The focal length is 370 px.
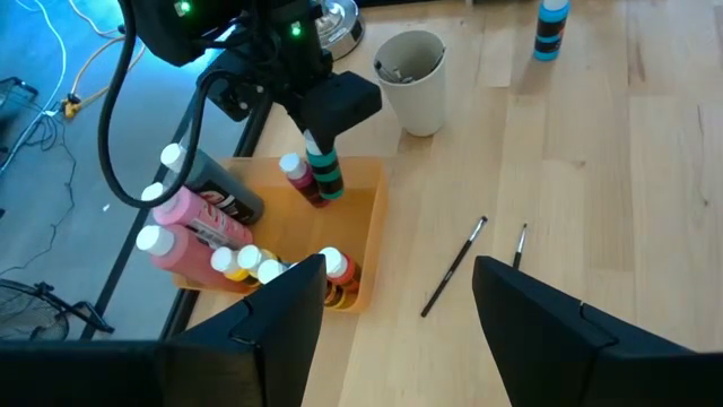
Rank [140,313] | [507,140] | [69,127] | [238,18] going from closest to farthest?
[238,18], [507,140], [140,313], [69,127]

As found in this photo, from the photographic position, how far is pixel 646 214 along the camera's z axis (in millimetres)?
391

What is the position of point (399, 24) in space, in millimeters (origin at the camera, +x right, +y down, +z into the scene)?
(59, -313, 623)

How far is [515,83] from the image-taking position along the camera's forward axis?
50.7cm

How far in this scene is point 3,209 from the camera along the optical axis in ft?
6.96

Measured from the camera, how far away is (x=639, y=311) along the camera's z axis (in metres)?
0.36

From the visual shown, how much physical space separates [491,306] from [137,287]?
6.202ft

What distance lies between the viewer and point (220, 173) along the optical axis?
17.78 inches

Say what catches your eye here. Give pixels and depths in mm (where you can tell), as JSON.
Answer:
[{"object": "teal bottle", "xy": [325, 173], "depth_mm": 422}, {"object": "orange tray", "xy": [364, 242]}]

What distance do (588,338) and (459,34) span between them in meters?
0.60

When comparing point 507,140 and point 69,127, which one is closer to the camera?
point 507,140

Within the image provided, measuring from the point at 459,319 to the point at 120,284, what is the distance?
1768 mm

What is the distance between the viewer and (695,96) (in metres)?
0.43

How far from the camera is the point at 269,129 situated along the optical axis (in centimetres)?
60.8

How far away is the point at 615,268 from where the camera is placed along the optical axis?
1.242 ft

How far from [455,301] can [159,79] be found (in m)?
2.44

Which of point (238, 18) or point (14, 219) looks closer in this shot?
point (238, 18)

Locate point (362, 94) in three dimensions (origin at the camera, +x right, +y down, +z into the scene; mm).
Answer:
(-2, -90, 291)
